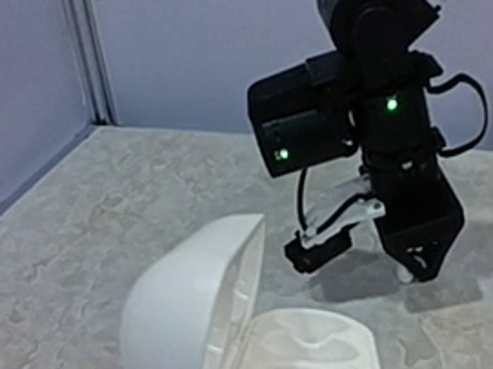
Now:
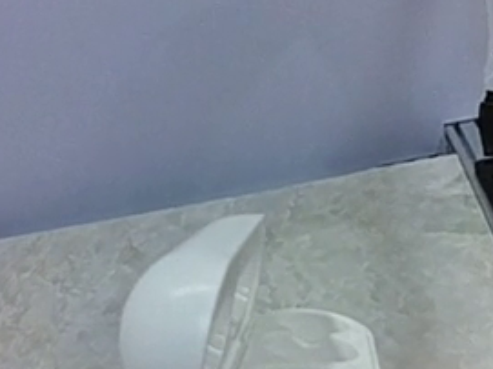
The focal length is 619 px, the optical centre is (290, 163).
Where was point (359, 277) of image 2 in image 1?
[491, 251]
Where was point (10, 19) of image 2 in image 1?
out of view
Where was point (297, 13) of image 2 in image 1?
out of view
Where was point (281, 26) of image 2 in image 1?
out of view
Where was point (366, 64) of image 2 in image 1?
out of view
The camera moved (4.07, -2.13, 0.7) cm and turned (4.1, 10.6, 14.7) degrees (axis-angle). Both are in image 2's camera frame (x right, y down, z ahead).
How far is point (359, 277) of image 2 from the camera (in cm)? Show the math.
Match in image 1: (491, 251)
Lens distortion: too large to triangulate
Estimated depth ≈ 58.1 cm
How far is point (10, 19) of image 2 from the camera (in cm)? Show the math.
Match in image 1: out of view, so can't triangulate
Estimated depth ≈ 73.2 cm
